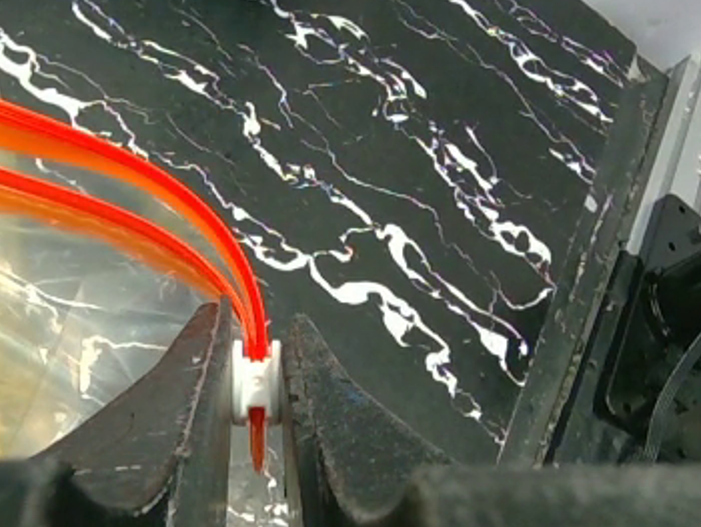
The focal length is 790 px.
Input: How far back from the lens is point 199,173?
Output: 38.3 cm
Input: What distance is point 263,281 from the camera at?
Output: 37.5 cm
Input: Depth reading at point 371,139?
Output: 45.5 cm
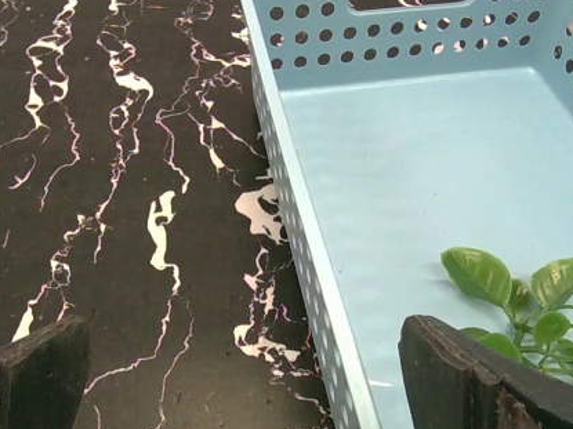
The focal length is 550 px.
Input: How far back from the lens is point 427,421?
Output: 12.5 cm
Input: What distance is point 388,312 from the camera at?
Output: 24.9 cm
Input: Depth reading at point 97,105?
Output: 34.2 cm
